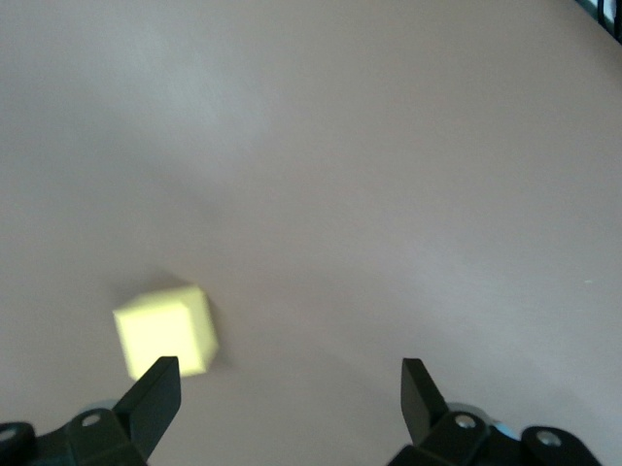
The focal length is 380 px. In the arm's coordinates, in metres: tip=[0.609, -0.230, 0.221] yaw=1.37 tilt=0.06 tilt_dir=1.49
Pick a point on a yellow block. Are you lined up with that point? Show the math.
Yellow block: at (164, 332)
Where the gripper would land: (291, 280)
Offset right in the image ~ -0.112 m
Offset up in the image ~ -0.032 m
Image right, in the arm's axes = (cos(yaw), sin(yaw)) = (cos(1.37), sin(1.37)) = (0.199, 0.980)
Image up, in the arm's axes = (-sin(yaw), cos(yaw)) = (-0.980, 0.199)
Move = offset right * image right + offset up * image up = -0.112 * (0.199, 0.980) + (-0.032) * (-0.980, 0.199) = (0.009, -0.116) m
Target = tip + move = (0.609, -0.230) + (0.009, -0.116) = (0.618, -0.346) m
Distance to move = sqrt(0.009**2 + (-0.116)**2) = 0.116 m
Lined up (within 0.02 m)? 0.116 >= 0.02, so no
